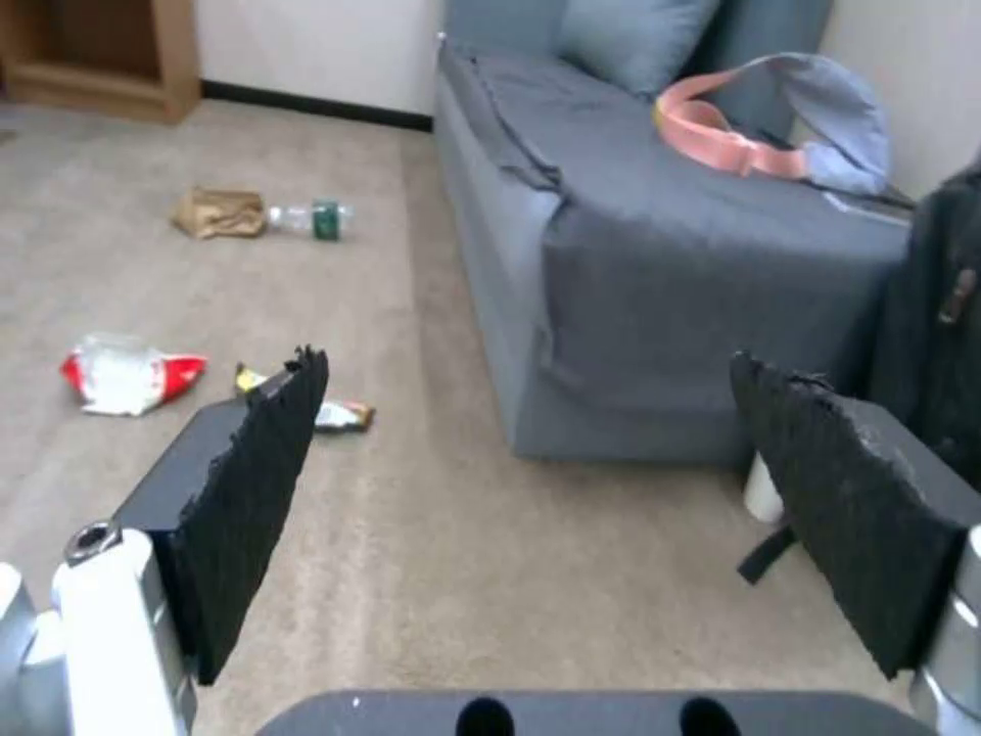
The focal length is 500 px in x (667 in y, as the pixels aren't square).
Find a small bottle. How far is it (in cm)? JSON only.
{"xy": [325, 221], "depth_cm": 110.8}
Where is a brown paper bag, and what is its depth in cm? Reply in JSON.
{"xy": [209, 213], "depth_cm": 104.4}
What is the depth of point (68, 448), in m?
0.60
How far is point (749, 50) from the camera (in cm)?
112.3
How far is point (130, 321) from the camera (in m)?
0.80
